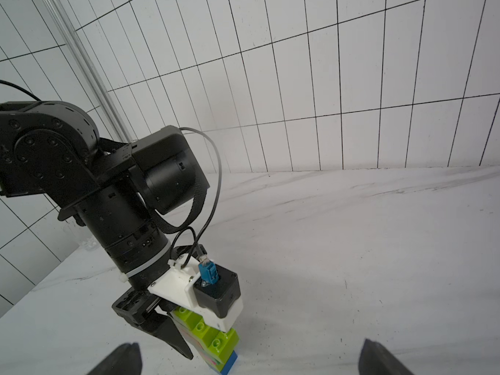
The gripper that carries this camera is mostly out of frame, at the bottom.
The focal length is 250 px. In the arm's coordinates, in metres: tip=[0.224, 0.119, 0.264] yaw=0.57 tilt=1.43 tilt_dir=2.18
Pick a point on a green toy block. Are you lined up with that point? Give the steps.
Green toy block: at (216, 345)
Where the gripper would land if it went straight down: below the picture
Offset right in the picture ≈ -0.087 m
Offset up in the picture ≈ 0.108 m
Picture right, in the arm's axes = (cos(yaw), sin(yaw)) = (cos(0.57), sin(0.57)) = (0.842, 0.540)
Picture up, in the arm's axes = (-sin(yaw), cos(yaw)) = (-0.540, 0.842)
Move = offset right × picture right + offset up × picture up = -0.087 × (0.842, 0.540) + 0.108 × (-0.540, 0.842) = (-0.132, 0.044) m
New position = tip + move = (0.224, 0.119) + (-0.132, 0.044) = (0.092, 0.163) m
Distance to move = √((-0.132)² + 0.044²) = 0.139 m
Lined up (within 0.02 m)? 0.139 ≥ 0.02, so no
